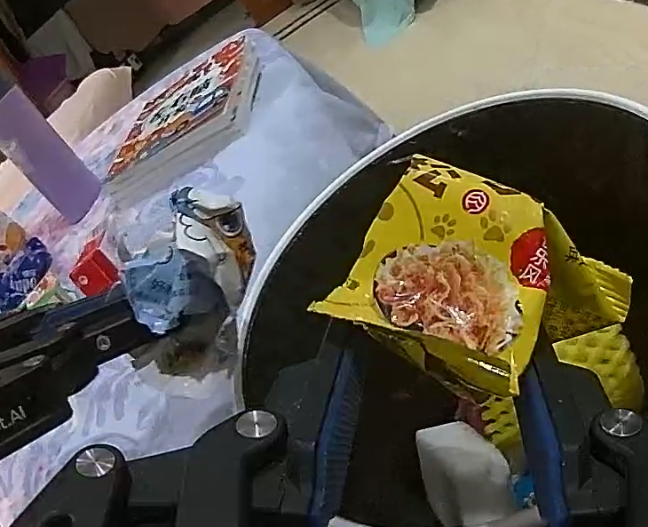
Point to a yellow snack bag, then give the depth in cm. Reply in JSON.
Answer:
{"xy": [464, 270], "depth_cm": 10.6}

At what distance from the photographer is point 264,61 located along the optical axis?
592mm

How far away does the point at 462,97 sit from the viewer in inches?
49.77

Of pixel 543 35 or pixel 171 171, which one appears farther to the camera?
pixel 543 35

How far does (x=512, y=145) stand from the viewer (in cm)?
24.9

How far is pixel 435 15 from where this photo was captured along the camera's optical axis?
5.427ft

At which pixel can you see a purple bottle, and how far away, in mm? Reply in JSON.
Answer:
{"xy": [38, 146], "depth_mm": 545}

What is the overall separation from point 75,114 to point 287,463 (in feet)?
7.424

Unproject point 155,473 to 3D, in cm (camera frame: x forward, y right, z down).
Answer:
(8.2, -2.8, 3.4)

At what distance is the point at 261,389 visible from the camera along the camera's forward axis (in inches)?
8.89

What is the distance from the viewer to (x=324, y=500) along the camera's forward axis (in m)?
0.076

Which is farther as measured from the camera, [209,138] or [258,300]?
[209,138]

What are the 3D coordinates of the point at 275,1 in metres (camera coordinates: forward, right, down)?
(2.667, -0.300, -1.365)

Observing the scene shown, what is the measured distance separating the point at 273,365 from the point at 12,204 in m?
1.779

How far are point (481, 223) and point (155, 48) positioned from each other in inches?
161.90

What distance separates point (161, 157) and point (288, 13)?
2.446 m

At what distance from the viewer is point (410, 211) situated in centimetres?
12.0

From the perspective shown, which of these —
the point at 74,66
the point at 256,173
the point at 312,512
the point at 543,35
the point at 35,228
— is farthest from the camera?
the point at 74,66

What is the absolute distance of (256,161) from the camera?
412 millimetres
